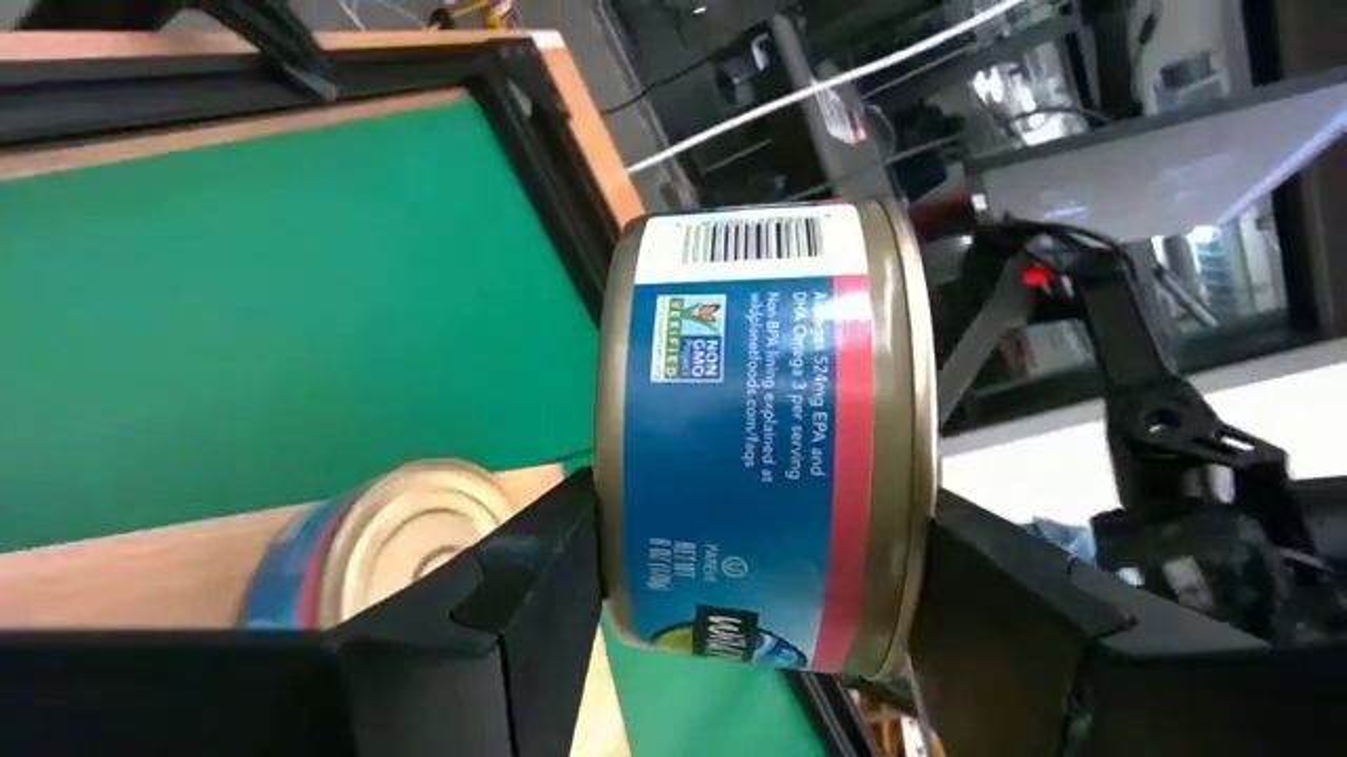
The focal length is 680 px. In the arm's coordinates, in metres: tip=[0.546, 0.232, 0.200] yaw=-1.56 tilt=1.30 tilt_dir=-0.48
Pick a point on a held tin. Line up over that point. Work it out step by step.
Held tin: pixel (762, 432)
Where the gripper would land: (108, 676)
Offset right in the picture ≈ -0.021 m, ignoring height (the point only appears right of the landing spot because of the viewpoint)
Offset up in the picture ≈ -0.004 m
Picture right, in the arm's axes = (cos(yaw), sin(yaw)) = (cos(-1.56), sin(-1.56)) = (0.011, -1.000)
Picture up, in the arm's axes = (-sin(yaw), cos(yaw)) = (1.000, 0.011)
Move = offset right · picture right + offset up · picture up = -0.021 · (0.011, -1.000) + (-0.004) · (1.000, 0.011) = (-0.004, 0.021) m
Goal = tip + move = (0.546, 0.232) + (-0.004, 0.021) = (0.542, 0.253) m
Distance to move = √((-0.004)² + 0.021²) = 0.021 m
Lined up before the move (within 0.02 m)? 0.021 ≥ 0.02, so no
